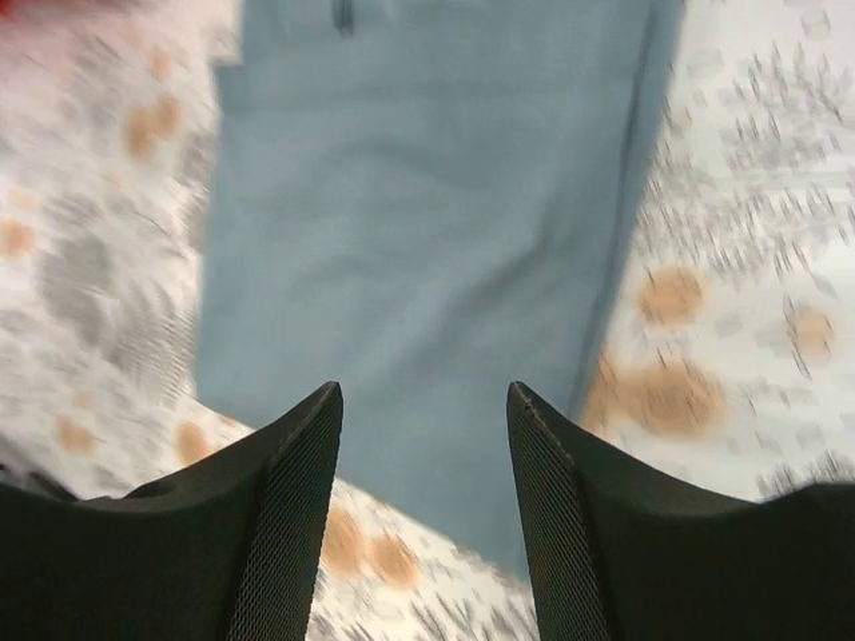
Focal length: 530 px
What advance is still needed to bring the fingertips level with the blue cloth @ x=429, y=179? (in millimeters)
Approximately 131 millimeters
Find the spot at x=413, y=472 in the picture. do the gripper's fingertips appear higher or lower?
Higher
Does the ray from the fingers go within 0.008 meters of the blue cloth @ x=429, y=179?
No
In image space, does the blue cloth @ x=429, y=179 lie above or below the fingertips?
Above
